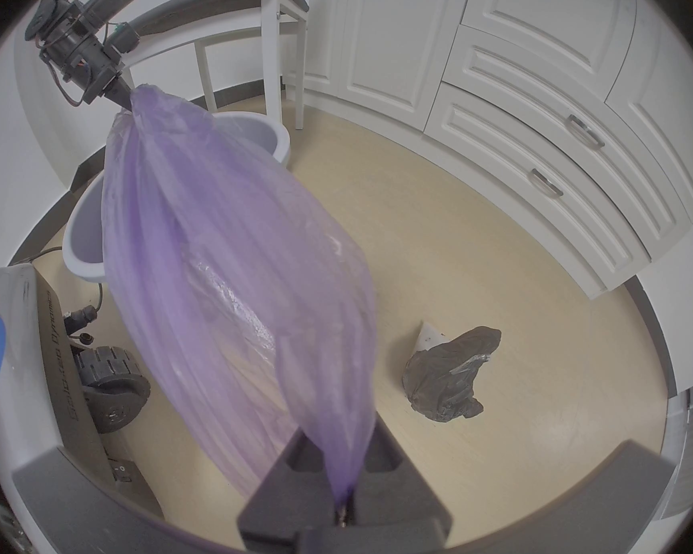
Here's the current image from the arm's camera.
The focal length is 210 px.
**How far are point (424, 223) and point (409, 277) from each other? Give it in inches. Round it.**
~7 in

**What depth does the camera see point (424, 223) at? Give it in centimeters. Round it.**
~47 cm

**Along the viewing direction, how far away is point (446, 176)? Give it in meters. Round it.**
~0.61 m

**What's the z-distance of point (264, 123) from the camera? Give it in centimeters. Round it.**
~17 cm

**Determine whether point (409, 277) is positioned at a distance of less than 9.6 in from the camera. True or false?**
False

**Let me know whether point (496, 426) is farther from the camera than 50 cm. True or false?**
False

